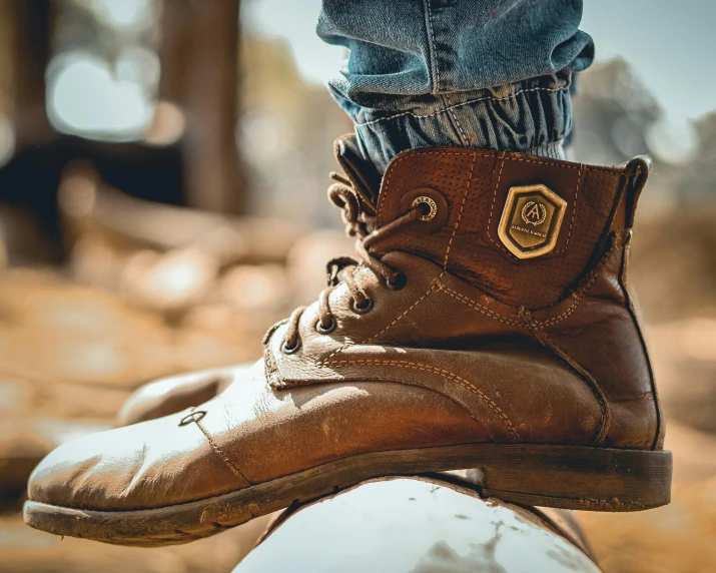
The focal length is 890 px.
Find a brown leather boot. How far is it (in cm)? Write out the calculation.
Position in the image: (411, 366)
Edge pixels: (30, 521), (621, 275)
Size in the image = √((621 − 30)² + (521 − 275)²) = 640 px
True size ≈ 29.9 cm
Distance from the camera = focal length × true size / size in the image = 890 × 29.9 / 640 = 41.6 cm
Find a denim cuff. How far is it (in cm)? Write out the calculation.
Position in the image: (472, 119)
Edge pixels: (355, 131), (570, 111)
Size in the image = √((570 − 355)² + (131 − 111)²) = 216 px
True size ≈ 10.1 cm
Distance from the camera = focal length × true size / size in the image = 890 × 10.1 / 216 = 41.6 cm
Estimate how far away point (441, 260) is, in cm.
42.1
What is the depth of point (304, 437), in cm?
41.5
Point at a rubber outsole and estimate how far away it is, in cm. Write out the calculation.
Position in the image: (489, 474)
Edge pixels: (28, 524), (669, 464)
Size in the image = √((669 − 28)² + (524 − 464)²) = 644 px
True size ≈ 29.8 cm
Distance from the camera = focal length × true size / size in the image = 890 × 29.8 / 644 = 41.2 cm
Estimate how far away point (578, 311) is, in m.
0.417
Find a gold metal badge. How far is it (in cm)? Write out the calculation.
Position in the image: (531, 220)
Edge pixels: (518, 257), (544, 185)
Size in the image = √((544 − 518)² + (257 − 185)²) = 77 px
True size ≈ 3.5 cm
Distance from the camera = focal length × true size / size in the image = 890 × 3.5 / 77 = 40.5 cm
